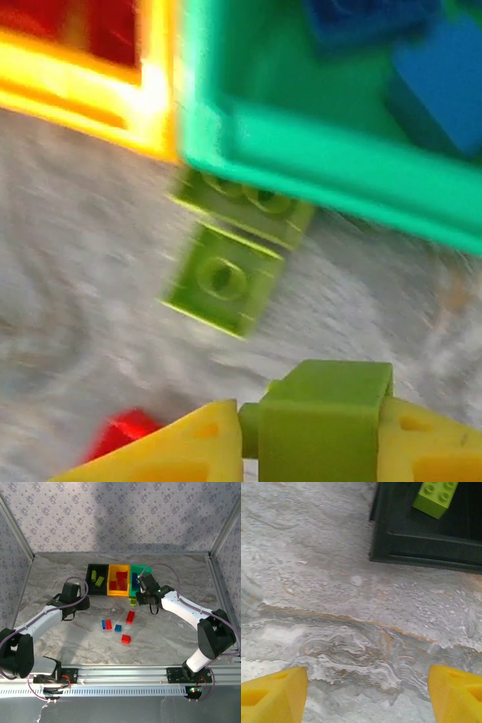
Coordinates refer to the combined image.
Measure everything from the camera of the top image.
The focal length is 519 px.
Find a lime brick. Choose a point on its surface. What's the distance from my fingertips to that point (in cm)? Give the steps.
Where the fingertips would meet: at (308, 429), depth: about 9.3 cm
Lime brick: at (321, 478), depth: about 7.6 cm
Ahead = object depth - fingertip depth = 7.6 - 9.3 = -1.7 cm
Right of the fingertips: about 0.2 cm
Down from the fingertips: about 0.1 cm
Straight-line distance = sqrt(ahead^2 + right^2 + down^2) = sqrt((-1.7)^2 + 0.2^2 + 0.1^2) = 1.7 cm
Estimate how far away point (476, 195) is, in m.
0.16
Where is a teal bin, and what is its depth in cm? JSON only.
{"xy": [407, 187], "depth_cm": 16.2}
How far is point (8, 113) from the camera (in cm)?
21.5
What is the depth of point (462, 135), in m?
0.17
